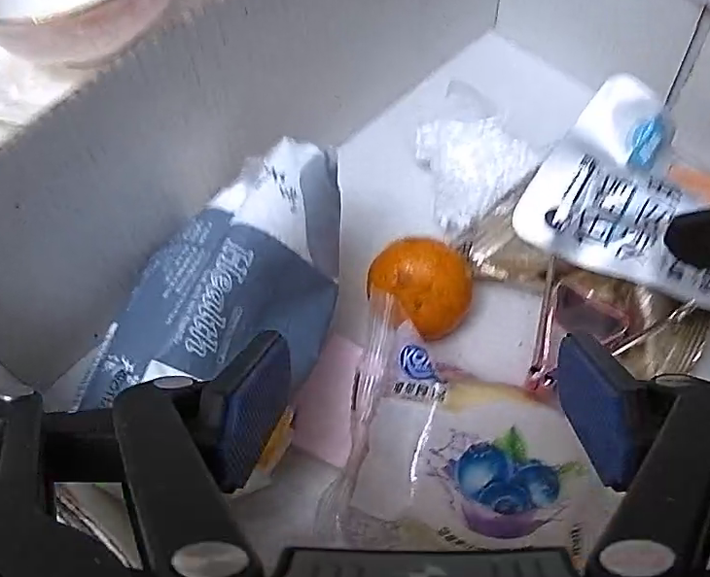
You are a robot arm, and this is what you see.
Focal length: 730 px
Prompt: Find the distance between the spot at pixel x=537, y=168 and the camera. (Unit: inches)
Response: 9.9

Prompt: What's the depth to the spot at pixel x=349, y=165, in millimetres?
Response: 310

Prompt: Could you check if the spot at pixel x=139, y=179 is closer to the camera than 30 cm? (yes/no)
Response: Yes.

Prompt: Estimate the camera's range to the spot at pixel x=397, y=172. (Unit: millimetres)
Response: 308

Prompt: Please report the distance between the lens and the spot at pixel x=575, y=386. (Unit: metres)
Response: 0.129

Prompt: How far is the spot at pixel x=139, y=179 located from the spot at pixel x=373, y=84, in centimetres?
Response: 11.8

